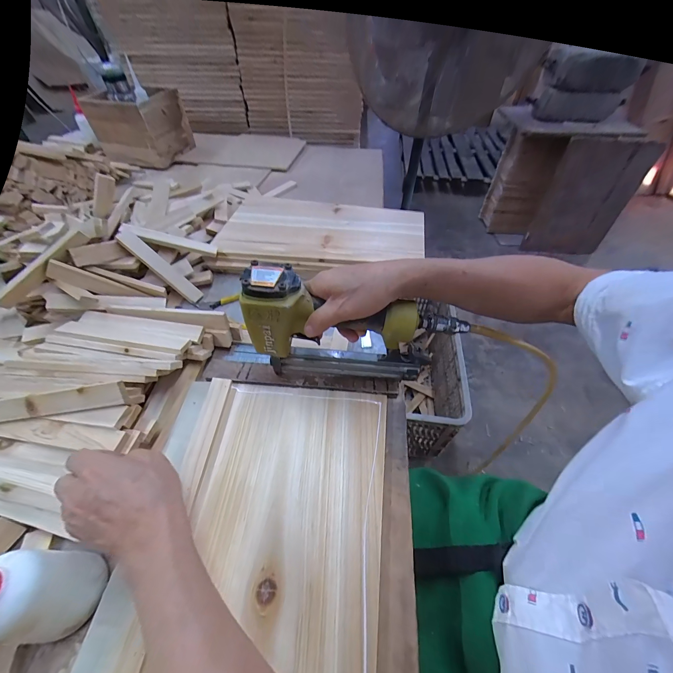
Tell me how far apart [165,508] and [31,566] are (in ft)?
0.352

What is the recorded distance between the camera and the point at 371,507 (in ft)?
1.051

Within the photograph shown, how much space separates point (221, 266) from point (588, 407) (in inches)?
54.21

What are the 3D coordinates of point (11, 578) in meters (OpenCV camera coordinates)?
(-0.239, 0.178, 0.215)

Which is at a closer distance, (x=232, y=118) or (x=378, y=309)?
(x=378, y=309)

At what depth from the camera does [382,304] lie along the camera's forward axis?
297 mm

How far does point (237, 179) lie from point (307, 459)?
96.0 centimetres

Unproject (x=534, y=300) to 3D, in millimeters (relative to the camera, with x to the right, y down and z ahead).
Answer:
(216, -40, 320)

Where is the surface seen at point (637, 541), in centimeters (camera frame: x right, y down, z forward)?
(19.6, 13.4, 19.1)

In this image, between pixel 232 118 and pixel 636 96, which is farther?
pixel 636 96

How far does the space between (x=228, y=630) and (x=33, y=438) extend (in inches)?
13.28

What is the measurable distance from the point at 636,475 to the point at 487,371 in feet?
3.672

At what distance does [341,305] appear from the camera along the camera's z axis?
0.297 m

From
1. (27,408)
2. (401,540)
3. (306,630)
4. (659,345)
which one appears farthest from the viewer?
(27,408)

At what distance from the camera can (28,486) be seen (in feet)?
1.043

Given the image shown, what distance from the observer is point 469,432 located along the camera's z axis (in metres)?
1.067

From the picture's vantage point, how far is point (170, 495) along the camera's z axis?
0.244 meters

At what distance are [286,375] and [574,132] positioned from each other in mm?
1868

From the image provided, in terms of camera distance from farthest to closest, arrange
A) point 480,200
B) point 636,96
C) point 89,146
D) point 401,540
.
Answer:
point 480,200
point 636,96
point 89,146
point 401,540

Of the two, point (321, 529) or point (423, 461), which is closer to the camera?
point (321, 529)

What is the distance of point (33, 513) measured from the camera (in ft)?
1.000

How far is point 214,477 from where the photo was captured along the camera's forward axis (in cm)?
33.9

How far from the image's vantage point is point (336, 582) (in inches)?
11.38
